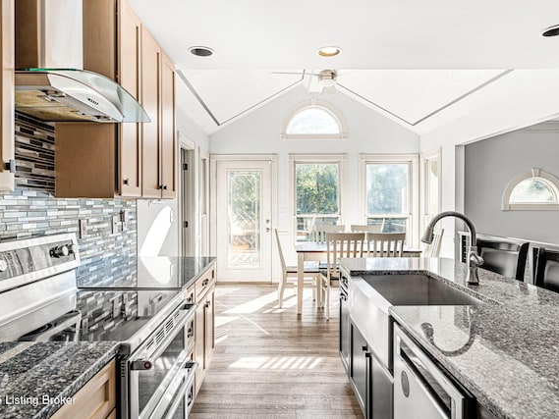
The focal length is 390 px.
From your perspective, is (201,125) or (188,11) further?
(201,125)

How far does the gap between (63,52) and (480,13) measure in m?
2.02

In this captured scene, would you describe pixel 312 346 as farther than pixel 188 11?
Yes

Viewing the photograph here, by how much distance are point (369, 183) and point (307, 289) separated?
6.39 ft

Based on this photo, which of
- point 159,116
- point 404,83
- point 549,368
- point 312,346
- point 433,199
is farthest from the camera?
point 433,199

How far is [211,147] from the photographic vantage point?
6201mm

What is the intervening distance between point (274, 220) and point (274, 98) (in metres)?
1.90

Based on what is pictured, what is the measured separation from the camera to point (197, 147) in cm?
524

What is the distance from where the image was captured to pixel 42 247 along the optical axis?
1.71 metres

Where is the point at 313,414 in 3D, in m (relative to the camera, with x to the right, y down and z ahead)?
(0.21, 1.26, 2.42)

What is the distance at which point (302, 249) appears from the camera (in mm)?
4550

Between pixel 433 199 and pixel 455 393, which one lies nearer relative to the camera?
pixel 455 393

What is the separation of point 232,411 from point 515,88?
3.71 meters

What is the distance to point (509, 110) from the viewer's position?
3.84 m

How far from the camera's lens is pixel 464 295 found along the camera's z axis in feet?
6.13

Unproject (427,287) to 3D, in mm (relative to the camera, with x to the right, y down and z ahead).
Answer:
(892, 466, 2360)

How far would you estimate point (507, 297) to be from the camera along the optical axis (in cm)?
165

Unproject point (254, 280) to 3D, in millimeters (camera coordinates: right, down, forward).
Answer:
(-391, 1128, 6266)

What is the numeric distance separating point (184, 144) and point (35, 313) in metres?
3.19

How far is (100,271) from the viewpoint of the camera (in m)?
2.29

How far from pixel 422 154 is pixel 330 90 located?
7.75 ft

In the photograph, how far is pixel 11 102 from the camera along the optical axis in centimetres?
116

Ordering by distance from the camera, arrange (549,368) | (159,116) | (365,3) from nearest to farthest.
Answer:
(549,368) < (365,3) < (159,116)
